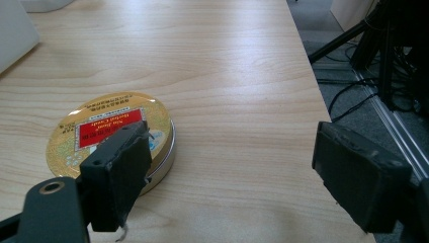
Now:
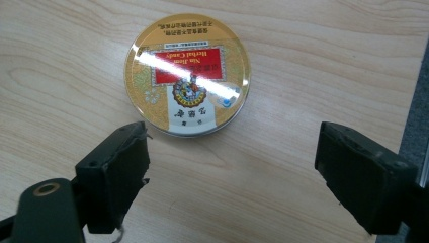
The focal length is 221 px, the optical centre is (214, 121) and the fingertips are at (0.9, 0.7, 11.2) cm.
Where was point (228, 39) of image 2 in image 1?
[147, 102]
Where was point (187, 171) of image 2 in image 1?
out of view
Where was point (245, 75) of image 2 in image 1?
[165, 121]
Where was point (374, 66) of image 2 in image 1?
[285, 100]
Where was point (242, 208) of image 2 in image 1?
out of view
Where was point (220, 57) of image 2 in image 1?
[141, 114]
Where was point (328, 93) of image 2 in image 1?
[256, 128]
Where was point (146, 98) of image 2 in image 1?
[67, 162]
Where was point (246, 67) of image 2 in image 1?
[165, 116]
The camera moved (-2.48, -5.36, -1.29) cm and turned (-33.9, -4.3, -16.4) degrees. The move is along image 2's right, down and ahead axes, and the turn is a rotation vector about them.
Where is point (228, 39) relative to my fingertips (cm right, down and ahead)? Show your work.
Same point in image 1: (147, 102)
Lens distortion: small
Without the rotation = (147, 102) rotated by (33.9, 4.3, 16.4) degrees = (180, -77)
Shift in y = -77 - 39 = -116 px
Pixels from centre = -77 - 121 = -198 px
Depth = (focal length * move down - pixels from centre * move ahead) / shift = (221 * (-5.36) - (-198) * (-1.29)) / (-116) = (-1184.56 - 255.42) / (-116) = -1439.98 / (-116) = 12.4 cm
Right of the camera = (x - centre x) * depth / focal length = (228 - 214) * 12.4 / 221 = 0.8 cm
Down from the camera = (y - centre y) * depth / focal length = (39 - 121) * 12.4 / 221 = -4.6 cm
Offset = (right, down, depth) - fingertips = (0.8, -4.6, 12.4) - (0.9, 0.7, 11.2) = (-0.1, -5.3, 1.2) cm
Would the fingertips close on that exact spot? no
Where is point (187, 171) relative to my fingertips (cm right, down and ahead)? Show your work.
Same point in image 1: out of view, so can't triangulate
Depth by eye ≈ 13.5 cm
Right of the camera = (x - centre x) * depth / focal length = (187 - 214) * 13.5 / 221 = -1.6 cm
Down from the camera = (y - centre y) * depth / focal length = (171 - 121) * 13.5 / 221 = 3.1 cm
Offset = (right, down, depth) - fingertips = (-1.6, 3.1, 13.5) - (0.9, 0.7, 11.2) = (-2.5, 2.4, 2.3) cm
Would the fingertips close on that exact spot? no
